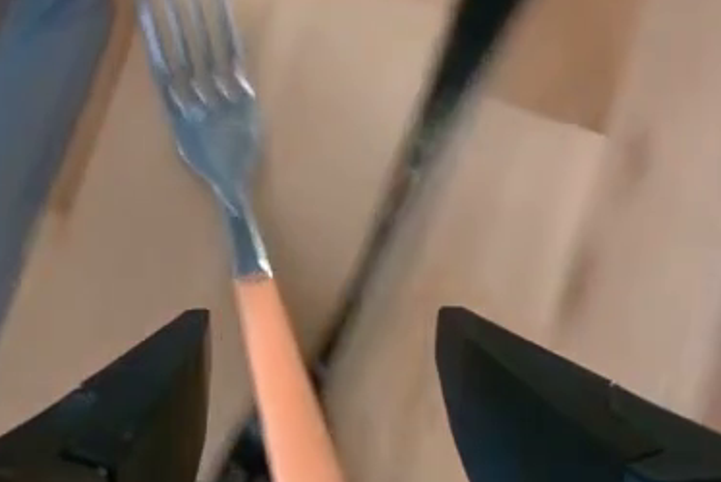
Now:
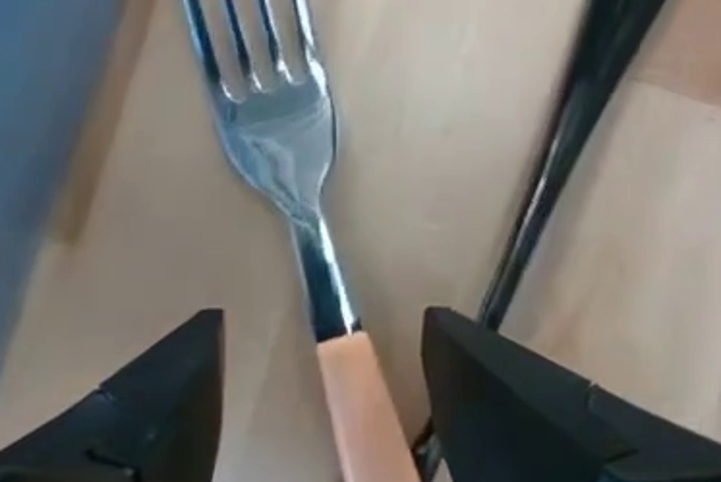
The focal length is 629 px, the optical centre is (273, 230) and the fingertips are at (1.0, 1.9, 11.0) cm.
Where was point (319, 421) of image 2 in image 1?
[239, 343]
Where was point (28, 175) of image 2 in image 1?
[34, 165]
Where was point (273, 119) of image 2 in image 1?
[212, 122]
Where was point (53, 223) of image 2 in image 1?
[51, 198]
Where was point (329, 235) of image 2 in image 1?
[250, 207]
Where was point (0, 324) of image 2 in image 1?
[9, 275]
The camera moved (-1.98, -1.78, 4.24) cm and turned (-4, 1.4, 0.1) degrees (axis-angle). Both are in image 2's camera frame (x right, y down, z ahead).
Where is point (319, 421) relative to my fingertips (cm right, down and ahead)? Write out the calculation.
Match in image 1: (239, 343)
Lens distortion: small
Without the rotation = (239, 343) rotated by (4, -1.4, -0.1) degrees = (224, 298)
Disparity in y = 298 - 421 = -123 px
Pixels from centre = 298 - 230 = 68 px
Depth = (focal length * move down - pixels from centre * move ahead) / disparity = (629 * (-1.78) - 68 * 4.24) / (-123) = (-1119.62 - 288.32) / (-123) = -1407.94 / (-123) = 11.4 cm
Right of the camera = (x - centre x) * depth / focal length = (319 - 273) * 11.4 / 629 = 0.8 cm
Down from the camera = (y - centre y) * depth / focal length = (421 - 230) * 11.4 / 629 = 3.5 cm
Offset = (right, down, depth) - fingertips = (0.8, 3.5, 11.4) - (1.0, 1.9, 11.0) = (-0.2, 1.6, 0.4) cm
Would the fingertips close on that exact spot? maybe
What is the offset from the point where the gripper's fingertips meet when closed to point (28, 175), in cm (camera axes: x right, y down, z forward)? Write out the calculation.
Match in image 1: (34, 165)
Lens distortion: small
Without the rotation = (34, 165) rotated by (4, -1.4, -0.1) degrees = (14, 120)
Disparity in y = 120 - 175 = -55 px
Pixels from centre = 120 - 230 = -110 px
Depth = (focal length * move down - pixels from centre * move ahead) / disparity = (629 * (-1.78) - (-110) * 4.24) / (-55) = (-1119.62 - (-466.4)) / (-55) = -653.22 / (-55) = 11.9 cm
Right of the camera = (x - centre x) * depth / focal length = (28 - 273) * 11.9 / 629 = -4.6 cm
Down from the camera = (y - centre y) * depth / focal length = (175 - 230) * 11.9 / 629 = -1.0 cm
Offset = (right, down, depth) - fingertips = (-4.6, -1.0, 11.9) - (1.0, 1.9, 11.0) = (-5.6, -2.9, 0.9) cm
Would the fingertips close on that exact spot? no
